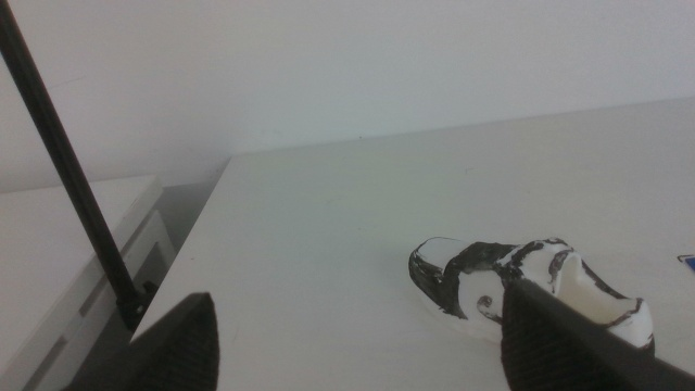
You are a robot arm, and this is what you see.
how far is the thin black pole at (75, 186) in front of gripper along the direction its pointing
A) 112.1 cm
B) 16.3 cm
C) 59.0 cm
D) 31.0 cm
D) 31.0 cm
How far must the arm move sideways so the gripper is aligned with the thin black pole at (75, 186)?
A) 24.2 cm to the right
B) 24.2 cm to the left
B) 24.2 cm to the left
